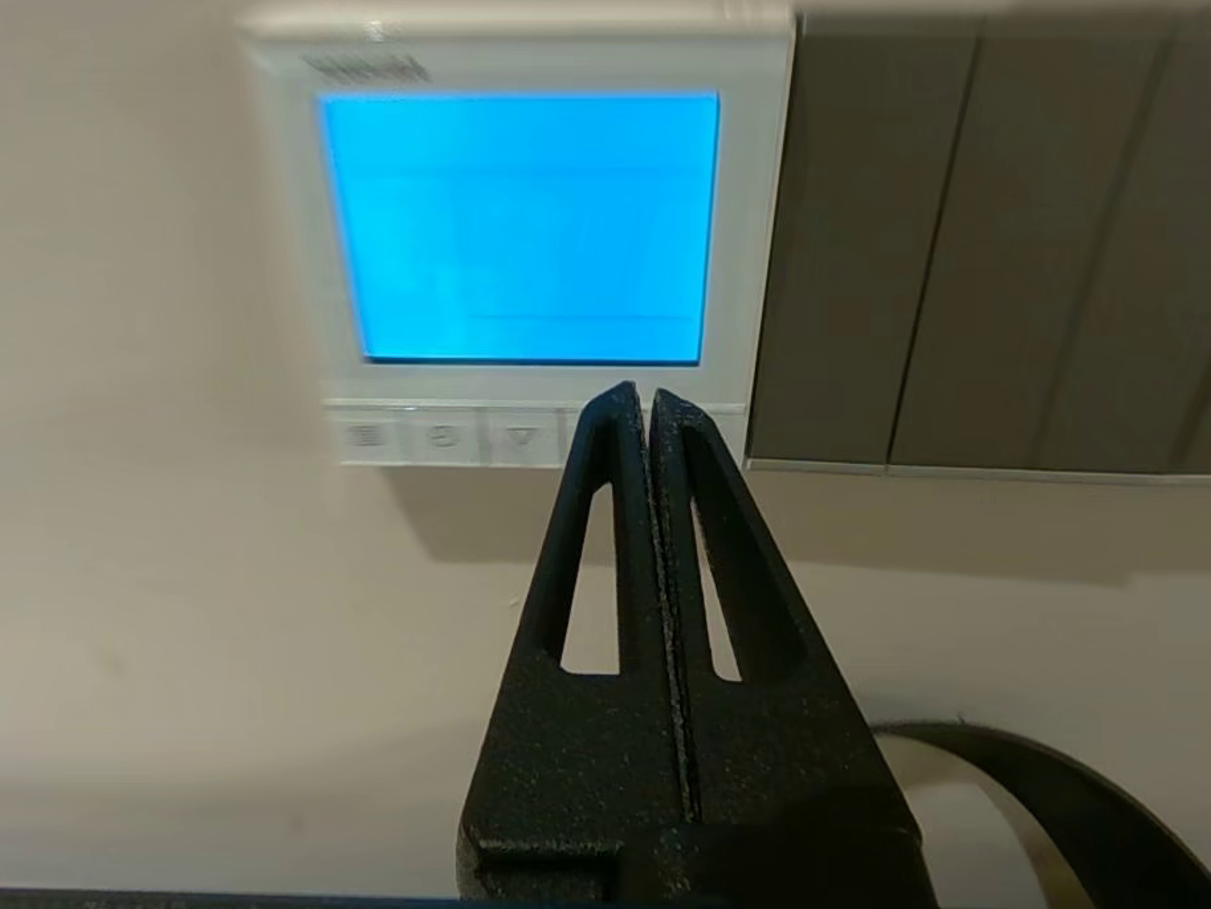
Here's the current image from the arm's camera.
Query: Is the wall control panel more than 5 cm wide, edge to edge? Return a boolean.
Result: true
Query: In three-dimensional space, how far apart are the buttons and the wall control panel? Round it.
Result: ~8 cm
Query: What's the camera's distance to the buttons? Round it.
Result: ~18 cm
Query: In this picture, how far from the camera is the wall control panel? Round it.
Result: ~13 cm
